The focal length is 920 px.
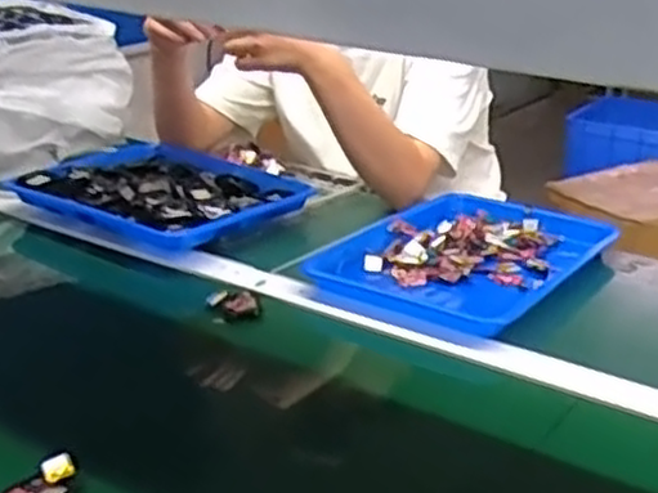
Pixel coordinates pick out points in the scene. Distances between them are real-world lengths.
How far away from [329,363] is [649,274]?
1.406 ft

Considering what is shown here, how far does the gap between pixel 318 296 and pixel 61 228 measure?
0.354 meters

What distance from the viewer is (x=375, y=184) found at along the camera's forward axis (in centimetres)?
114.6

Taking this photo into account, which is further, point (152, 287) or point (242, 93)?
point (242, 93)

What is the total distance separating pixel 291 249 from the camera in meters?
1.098

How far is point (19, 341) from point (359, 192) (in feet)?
1.808

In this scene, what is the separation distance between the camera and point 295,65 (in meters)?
1.049

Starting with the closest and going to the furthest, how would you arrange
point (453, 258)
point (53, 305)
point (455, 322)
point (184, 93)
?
point (455, 322) < point (453, 258) < point (184, 93) < point (53, 305)

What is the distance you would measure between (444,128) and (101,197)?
0.418 m

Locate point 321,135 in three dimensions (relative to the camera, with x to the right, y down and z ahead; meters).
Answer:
(-0.007, -0.157, 1.327)

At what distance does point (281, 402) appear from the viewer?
118.5 cm

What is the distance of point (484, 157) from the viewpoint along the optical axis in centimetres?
135.8

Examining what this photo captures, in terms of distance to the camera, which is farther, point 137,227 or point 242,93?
point 242,93

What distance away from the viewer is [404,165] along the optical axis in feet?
3.724

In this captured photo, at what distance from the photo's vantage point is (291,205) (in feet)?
3.646

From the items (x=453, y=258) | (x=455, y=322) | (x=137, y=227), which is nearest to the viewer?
(x=455, y=322)

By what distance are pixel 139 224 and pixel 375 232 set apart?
26.7cm

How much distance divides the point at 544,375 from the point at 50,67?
0.859 meters

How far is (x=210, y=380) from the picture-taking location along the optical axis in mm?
1259

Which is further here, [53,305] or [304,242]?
[53,305]

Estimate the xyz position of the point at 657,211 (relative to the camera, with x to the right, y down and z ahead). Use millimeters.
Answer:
(837, -89, 2252)

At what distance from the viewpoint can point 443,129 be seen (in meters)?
1.158

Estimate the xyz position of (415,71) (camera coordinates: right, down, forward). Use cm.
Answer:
(11.4, -22.8, 119.5)
